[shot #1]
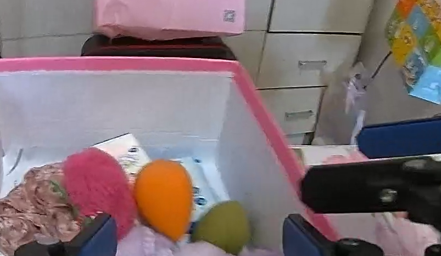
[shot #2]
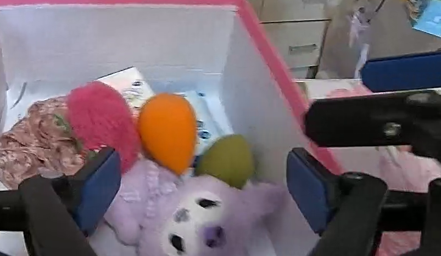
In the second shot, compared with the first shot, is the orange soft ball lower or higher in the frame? higher
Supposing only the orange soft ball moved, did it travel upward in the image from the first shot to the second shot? yes
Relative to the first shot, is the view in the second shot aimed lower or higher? lower
